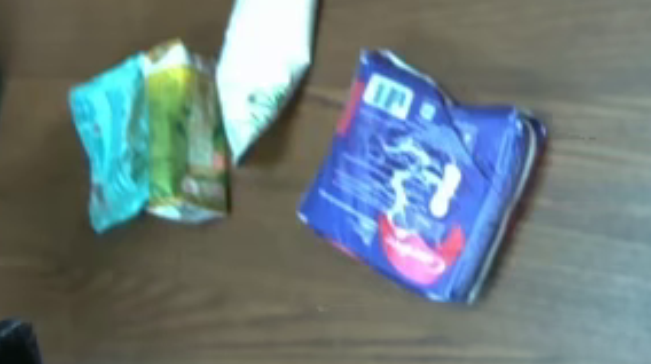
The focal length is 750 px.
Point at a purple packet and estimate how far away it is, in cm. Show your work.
Pixel: (413, 195)
Endpoints: (332, 142), (509, 218)
Apparent size = sqrt((509 - 332)**2 + (218 - 142)**2) = 193 px
Actual size ~ 12.3 cm
Depth = focal length * actual size / apparent size = 750 * 12.3 / 193 = 47.8 cm
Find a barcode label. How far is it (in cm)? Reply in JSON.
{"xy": [388, 95], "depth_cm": 47.8}
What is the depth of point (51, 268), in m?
0.650
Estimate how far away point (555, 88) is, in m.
0.494
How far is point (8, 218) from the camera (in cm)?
68.9
